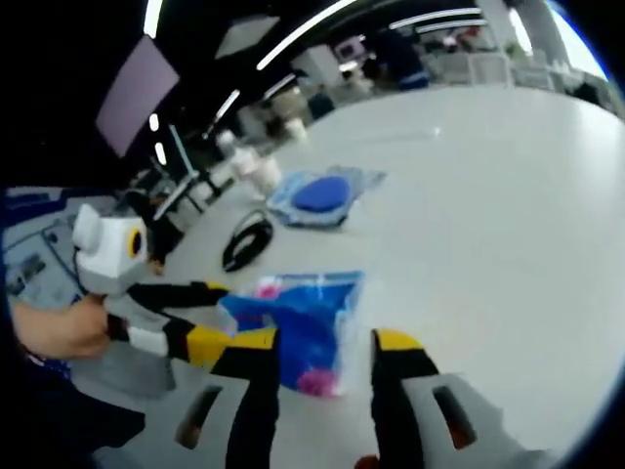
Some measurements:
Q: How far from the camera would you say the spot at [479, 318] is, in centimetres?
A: 10.3 centimetres or so.
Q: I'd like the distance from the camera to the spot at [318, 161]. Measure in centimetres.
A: 46.8 centimetres from the camera.
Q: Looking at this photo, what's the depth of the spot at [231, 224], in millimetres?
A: Maybe 455 millimetres.
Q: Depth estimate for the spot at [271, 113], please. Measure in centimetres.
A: It's about 446.4 centimetres away.
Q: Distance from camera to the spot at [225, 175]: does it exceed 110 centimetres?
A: Yep
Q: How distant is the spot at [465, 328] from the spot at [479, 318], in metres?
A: It comes to 0.013 metres.
